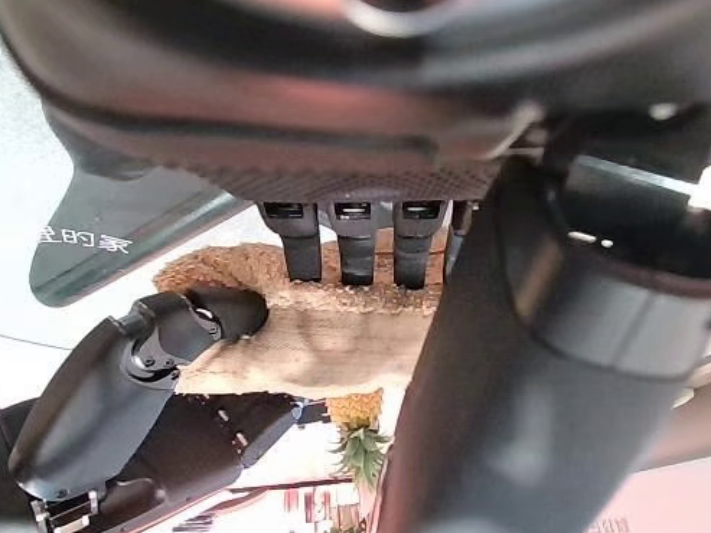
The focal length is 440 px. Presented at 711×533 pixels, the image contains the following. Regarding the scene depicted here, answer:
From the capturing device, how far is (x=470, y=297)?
0.07 metres

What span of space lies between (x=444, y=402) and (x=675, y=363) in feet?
0.11

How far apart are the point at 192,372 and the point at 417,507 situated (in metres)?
0.15

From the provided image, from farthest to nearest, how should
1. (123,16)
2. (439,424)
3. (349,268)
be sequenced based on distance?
(349,268) → (439,424) → (123,16)

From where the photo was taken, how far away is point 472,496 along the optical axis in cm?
7.2

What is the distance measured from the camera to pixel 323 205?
117mm

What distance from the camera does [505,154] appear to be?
0.07 m

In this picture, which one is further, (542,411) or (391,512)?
(391,512)

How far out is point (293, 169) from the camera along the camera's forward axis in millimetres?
76

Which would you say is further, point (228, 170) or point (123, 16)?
point (228, 170)

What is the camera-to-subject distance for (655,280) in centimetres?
5.1

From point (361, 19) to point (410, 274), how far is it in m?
0.12

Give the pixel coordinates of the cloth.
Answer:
[329, 336]

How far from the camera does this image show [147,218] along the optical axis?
1.518 ft

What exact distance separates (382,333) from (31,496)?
0.531 feet

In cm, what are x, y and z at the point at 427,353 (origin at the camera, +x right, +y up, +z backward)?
(1.3, -1.6, -7.9)

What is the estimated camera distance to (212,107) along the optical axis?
61 millimetres

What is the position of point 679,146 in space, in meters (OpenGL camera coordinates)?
(0.040, 0.015, -0.054)
